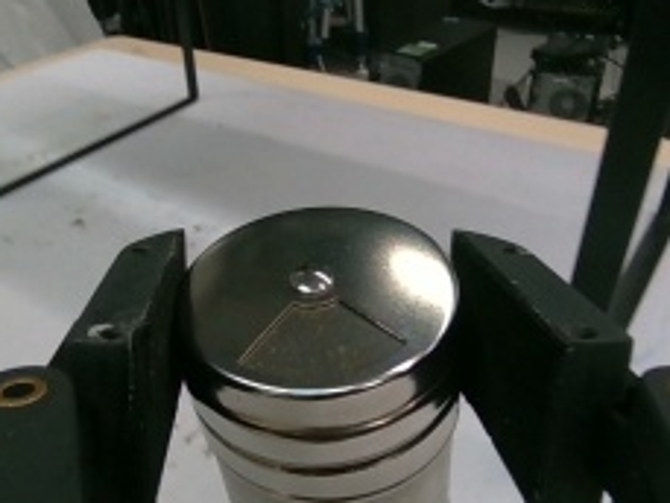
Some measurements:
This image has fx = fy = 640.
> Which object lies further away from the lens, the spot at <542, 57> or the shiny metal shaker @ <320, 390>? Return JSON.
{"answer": "spot at <542, 57>"}
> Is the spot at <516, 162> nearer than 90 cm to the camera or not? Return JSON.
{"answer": true}
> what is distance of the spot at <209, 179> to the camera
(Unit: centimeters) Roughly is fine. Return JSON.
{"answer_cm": 41}
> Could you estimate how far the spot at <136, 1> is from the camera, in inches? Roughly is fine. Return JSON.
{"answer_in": 73}
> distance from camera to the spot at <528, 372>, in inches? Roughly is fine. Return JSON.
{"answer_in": 3}
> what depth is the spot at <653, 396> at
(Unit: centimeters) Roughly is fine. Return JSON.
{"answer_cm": 7}
